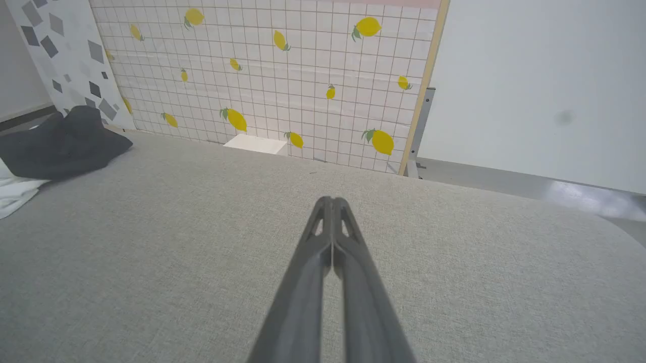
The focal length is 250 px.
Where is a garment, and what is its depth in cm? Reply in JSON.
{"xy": [55, 146], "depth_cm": 33.1}
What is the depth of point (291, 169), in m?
0.413
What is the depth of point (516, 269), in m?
0.270
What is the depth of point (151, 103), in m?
1.034
